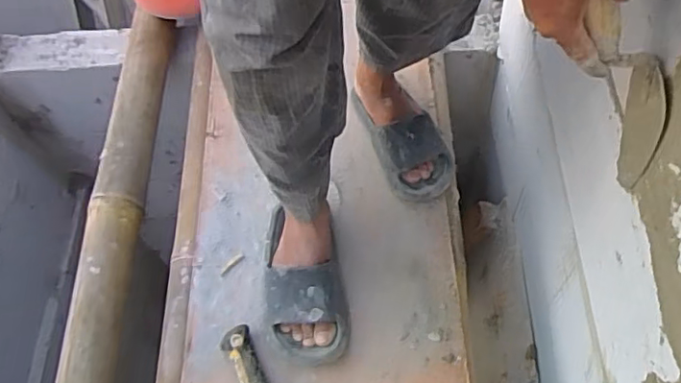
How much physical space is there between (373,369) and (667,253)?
16.77 inches

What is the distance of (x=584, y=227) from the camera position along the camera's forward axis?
2.229 ft

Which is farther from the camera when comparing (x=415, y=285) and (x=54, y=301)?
(x=54, y=301)

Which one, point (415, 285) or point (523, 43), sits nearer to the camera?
point (415, 285)

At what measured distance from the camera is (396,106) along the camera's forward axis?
35.78 inches

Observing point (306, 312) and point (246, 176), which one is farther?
point (246, 176)

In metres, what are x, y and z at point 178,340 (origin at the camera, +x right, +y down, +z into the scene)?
(-0.221, 0.210, 0.822)

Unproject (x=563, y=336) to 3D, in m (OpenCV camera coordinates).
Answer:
(0.325, 0.211, 0.786)

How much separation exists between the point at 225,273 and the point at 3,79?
69.7cm

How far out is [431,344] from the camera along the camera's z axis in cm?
77.5

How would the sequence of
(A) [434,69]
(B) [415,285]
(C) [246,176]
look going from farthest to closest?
(A) [434,69] > (C) [246,176] > (B) [415,285]

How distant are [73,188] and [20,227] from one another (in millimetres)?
213

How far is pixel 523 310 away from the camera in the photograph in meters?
0.980

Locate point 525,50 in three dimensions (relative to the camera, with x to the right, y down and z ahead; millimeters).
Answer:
(311, -233, 943)

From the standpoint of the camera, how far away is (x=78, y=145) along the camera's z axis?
1452 mm

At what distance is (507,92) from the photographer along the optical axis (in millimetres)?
1100

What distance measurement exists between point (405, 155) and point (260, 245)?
0.260 m

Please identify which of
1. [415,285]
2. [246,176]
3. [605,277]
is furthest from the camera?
[246,176]

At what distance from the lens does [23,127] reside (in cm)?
132.1

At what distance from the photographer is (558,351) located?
31.92 inches

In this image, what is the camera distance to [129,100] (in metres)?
1.041

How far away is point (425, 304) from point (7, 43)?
97.9cm

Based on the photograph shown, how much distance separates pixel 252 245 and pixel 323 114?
295 mm
